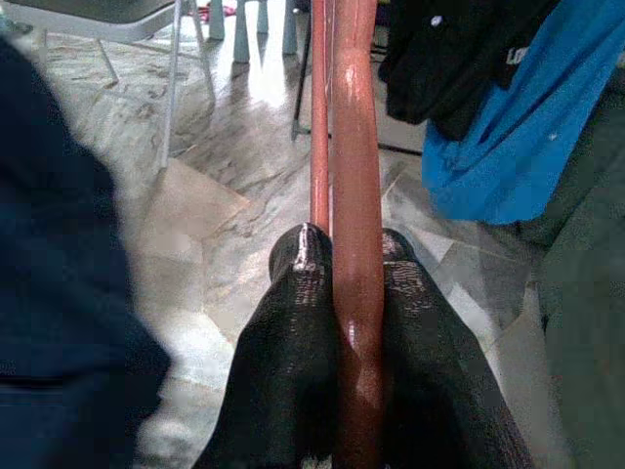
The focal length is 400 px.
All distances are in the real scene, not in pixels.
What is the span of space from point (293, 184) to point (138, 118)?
0.596 m

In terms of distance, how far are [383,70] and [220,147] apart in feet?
2.176

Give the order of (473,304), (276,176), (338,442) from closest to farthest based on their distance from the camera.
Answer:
1. (338,442)
2. (473,304)
3. (276,176)

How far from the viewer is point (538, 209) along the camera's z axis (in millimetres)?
843

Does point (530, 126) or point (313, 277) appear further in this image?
point (530, 126)

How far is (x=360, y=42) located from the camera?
0.078 meters

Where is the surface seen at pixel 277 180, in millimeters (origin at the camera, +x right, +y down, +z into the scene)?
(-103, -155, 1204)

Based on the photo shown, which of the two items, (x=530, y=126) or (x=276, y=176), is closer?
(x=530, y=126)

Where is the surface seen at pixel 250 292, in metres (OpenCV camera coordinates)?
(-0.144, 0.142, 0.932)

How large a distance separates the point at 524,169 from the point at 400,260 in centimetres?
86.8

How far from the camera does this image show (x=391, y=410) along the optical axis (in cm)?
6.0

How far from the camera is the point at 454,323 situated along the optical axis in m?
0.063

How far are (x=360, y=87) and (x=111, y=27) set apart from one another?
3.463 feet

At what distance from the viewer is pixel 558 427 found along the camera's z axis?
2.673 feet

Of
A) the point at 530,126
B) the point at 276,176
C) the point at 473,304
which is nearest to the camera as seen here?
the point at 530,126

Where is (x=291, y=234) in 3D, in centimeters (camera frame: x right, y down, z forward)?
(-0.4, 0.1, 8.4)

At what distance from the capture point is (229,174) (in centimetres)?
119.7

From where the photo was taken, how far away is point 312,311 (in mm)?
62

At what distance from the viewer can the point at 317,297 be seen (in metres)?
0.065

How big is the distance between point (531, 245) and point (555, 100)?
1.745 ft

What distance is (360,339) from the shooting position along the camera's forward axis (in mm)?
64

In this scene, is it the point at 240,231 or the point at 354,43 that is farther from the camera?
the point at 240,231

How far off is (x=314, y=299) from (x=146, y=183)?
3.867 feet
